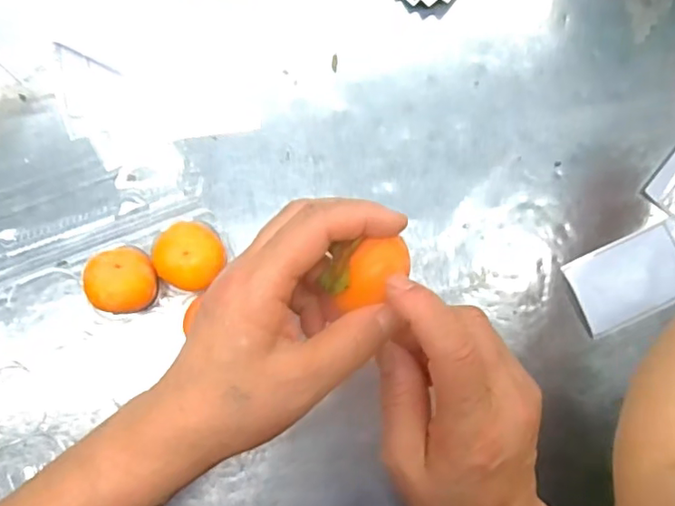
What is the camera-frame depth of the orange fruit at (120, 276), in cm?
42.7
